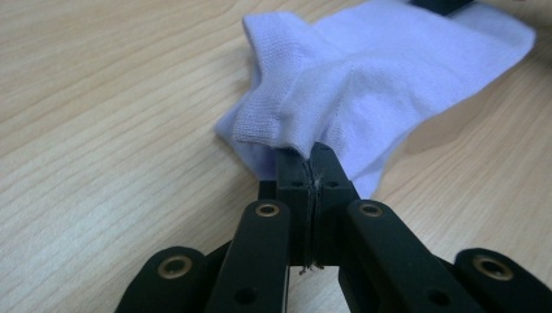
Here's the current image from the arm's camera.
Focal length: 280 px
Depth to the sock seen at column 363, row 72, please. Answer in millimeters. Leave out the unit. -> 123
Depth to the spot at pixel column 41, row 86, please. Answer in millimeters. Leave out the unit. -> 127
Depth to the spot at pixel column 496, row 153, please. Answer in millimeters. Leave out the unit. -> 153
